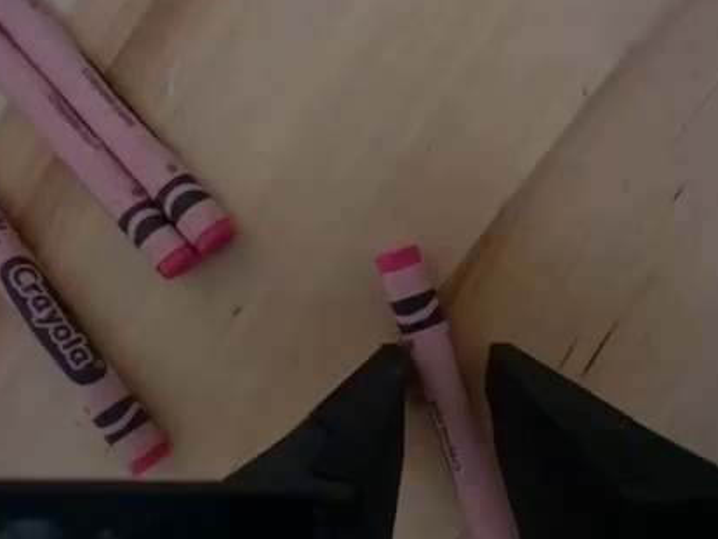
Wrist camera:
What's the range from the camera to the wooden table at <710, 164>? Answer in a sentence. It's about 3.6 inches away.
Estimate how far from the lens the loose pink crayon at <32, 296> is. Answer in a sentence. Its depth is about 4.3 inches.
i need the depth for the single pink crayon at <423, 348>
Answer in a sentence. It's 3.9 inches away.
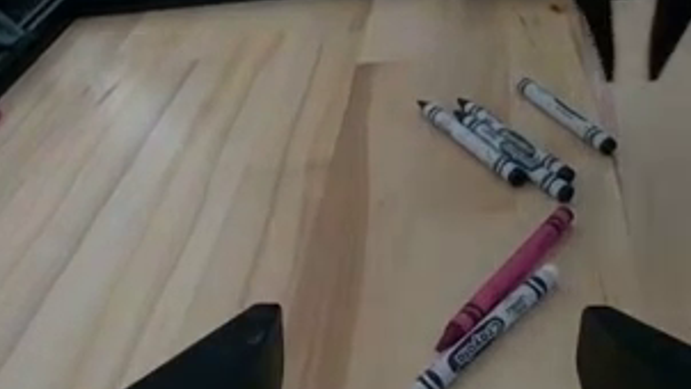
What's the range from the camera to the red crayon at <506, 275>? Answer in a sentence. It's about 11.5 inches away.
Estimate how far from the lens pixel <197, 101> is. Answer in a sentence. Its depth is about 18.3 inches.
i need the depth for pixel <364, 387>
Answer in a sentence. It's 10.5 inches away.
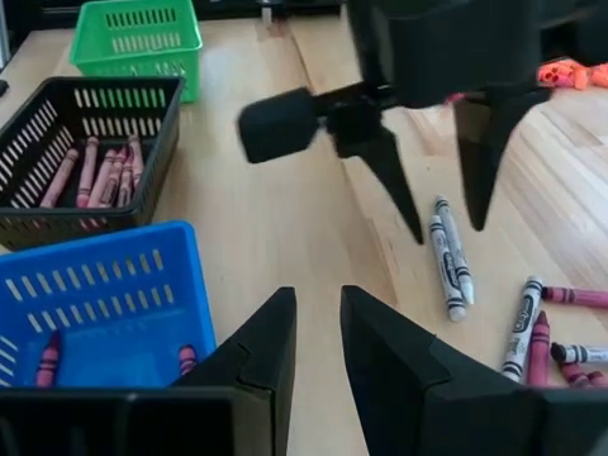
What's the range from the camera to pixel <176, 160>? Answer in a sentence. It's about 13.0 inches away.
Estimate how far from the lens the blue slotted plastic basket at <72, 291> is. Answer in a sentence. Its depth is about 8.0 inches.
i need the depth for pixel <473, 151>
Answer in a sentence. It's 8.6 inches away.
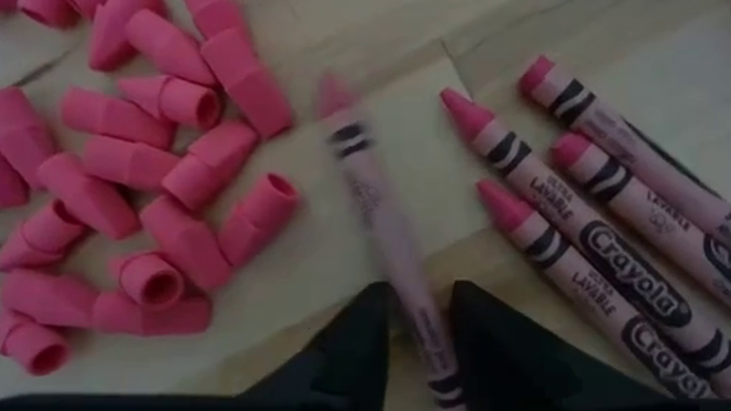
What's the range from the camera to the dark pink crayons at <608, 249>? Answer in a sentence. It's about 3.9 inches away.
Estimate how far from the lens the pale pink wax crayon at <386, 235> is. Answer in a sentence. Its depth is about 4.1 inches.
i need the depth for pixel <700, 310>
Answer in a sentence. It's 3.8 inches away.
